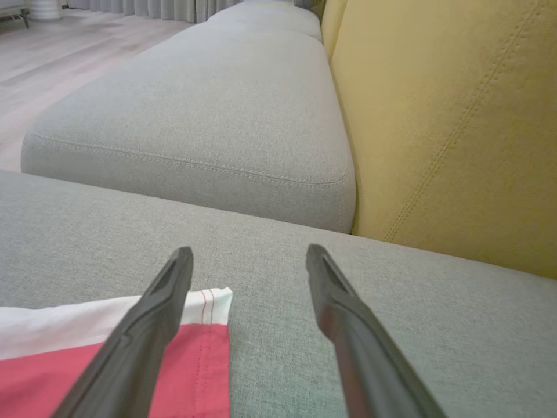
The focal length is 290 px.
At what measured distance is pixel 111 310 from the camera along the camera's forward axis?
14.4 centimetres

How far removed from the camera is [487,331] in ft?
0.735

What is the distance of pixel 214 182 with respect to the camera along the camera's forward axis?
41.8 centimetres

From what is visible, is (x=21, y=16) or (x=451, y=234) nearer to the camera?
(x=451, y=234)

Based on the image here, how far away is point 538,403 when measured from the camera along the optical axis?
183mm

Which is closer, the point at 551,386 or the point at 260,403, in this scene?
the point at 260,403

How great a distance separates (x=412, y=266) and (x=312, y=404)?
0.170m

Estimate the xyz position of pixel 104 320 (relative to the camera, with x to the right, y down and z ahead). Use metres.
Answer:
(-0.095, 0.060, 0.141)

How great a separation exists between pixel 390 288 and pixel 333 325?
0.582 feet

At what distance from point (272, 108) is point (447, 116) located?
29.8 centimetres

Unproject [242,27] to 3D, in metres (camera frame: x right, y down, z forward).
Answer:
(-0.141, -0.689, 1.125)

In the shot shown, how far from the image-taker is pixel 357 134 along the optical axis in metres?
0.575

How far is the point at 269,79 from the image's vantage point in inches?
25.83

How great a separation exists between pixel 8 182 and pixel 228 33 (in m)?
0.923

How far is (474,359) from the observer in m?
0.200

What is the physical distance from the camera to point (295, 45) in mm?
1014

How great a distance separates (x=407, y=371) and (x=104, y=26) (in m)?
3.406

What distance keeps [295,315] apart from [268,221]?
125mm

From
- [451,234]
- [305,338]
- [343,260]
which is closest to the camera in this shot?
[305,338]

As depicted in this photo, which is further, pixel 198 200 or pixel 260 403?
pixel 198 200

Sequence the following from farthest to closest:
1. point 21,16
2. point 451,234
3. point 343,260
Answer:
point 21,16 > point 451,234 > point 343,260

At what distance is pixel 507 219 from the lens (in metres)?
0.358

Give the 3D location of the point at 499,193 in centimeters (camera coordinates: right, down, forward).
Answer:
(24.2, -1.7, 34.0)
